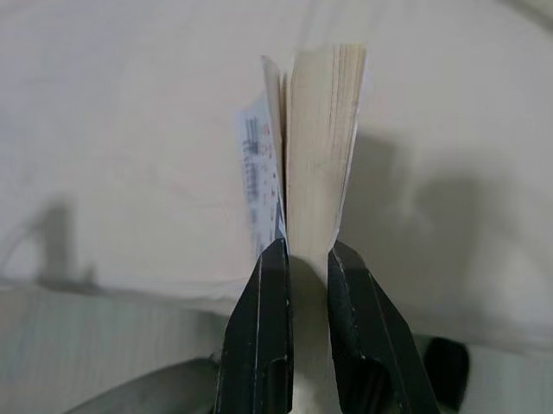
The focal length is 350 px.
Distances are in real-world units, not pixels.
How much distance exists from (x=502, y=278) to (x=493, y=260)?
1.2 centimetres

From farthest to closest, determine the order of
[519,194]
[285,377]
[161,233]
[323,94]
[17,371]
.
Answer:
[17,371] → [161,233] → [519,194] → [323,94] → [285,377]

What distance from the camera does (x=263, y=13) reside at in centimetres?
32.9

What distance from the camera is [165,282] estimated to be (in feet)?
1.00

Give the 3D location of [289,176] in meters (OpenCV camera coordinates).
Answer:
(0.003, -0.008, 0.100)

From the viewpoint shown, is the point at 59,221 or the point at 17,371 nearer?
the point at 59,221

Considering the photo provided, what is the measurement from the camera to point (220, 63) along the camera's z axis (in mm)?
333

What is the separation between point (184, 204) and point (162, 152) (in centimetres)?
6.1

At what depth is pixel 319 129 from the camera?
0.326 feet

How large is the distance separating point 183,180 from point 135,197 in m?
0.06

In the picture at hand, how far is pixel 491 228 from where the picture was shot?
0.753 feet

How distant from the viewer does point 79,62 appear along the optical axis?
0.41 m

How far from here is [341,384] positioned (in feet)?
0.24

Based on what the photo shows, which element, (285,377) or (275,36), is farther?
(275,36)

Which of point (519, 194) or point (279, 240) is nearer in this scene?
point (279, 240)

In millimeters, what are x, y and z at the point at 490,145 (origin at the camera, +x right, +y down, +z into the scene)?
(147, -41, 239)

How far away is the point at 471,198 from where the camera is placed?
9.32 inches

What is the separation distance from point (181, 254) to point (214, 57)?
0.19 m

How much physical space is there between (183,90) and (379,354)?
0.33 m

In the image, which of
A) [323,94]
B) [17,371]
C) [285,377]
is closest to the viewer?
[285,377]

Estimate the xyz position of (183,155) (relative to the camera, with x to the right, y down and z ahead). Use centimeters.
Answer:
(-8.7, -4.5, 32.5)

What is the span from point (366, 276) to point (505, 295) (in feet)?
0.63

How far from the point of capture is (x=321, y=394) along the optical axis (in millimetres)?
96
